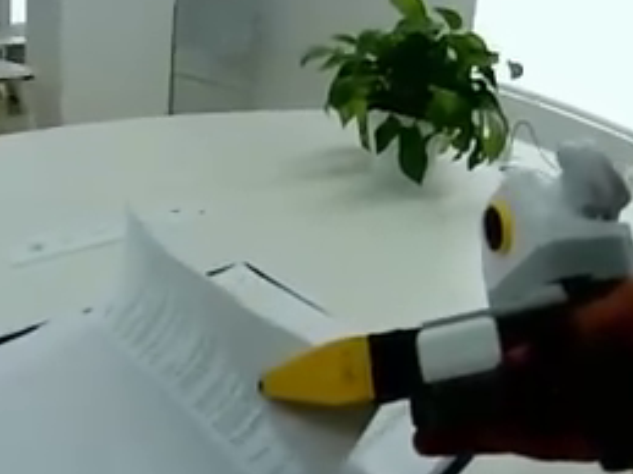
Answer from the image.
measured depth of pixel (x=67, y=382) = 33.2 cm
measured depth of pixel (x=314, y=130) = 130.8 cm
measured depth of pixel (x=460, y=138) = 100.4 cm
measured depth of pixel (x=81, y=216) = 61.5 cm
